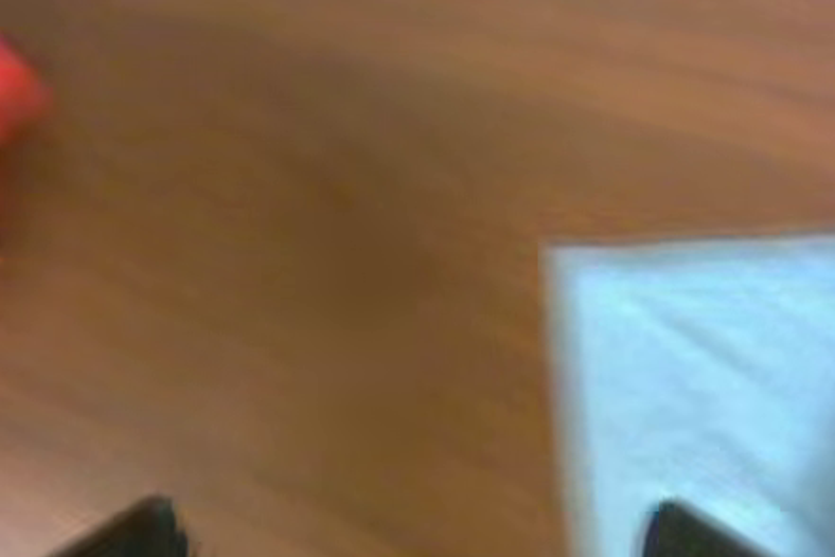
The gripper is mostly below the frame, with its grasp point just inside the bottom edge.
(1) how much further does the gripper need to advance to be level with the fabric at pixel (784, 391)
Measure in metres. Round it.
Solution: 0.14
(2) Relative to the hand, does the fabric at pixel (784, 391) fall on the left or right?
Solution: right
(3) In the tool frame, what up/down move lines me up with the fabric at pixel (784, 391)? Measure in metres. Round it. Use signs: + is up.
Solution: -0.07
